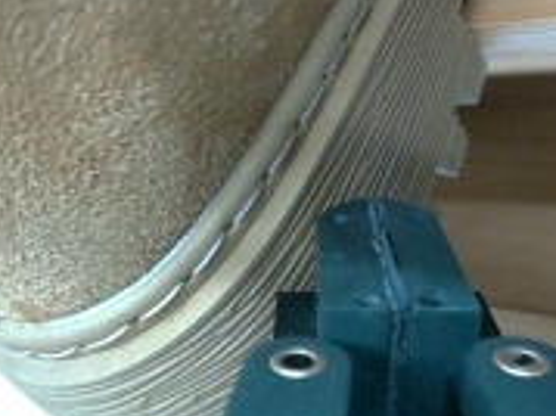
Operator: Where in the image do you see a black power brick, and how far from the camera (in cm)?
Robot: Not found
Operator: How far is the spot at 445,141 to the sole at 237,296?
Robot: About 6.1 cm
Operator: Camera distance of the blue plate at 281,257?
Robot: Blue plate not visible
